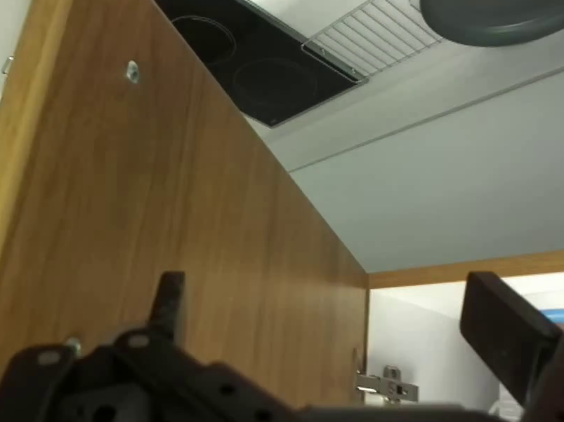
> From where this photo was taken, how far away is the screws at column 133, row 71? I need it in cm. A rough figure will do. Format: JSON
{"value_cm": 19}
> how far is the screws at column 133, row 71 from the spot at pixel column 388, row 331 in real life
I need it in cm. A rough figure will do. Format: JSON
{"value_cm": 43}
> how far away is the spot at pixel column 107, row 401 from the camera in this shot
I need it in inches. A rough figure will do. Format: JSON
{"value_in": 4}
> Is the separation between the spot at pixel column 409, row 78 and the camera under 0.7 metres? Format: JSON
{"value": false}
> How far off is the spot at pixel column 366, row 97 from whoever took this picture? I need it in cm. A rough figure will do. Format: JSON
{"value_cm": 110}
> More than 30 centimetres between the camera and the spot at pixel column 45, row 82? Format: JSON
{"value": false}
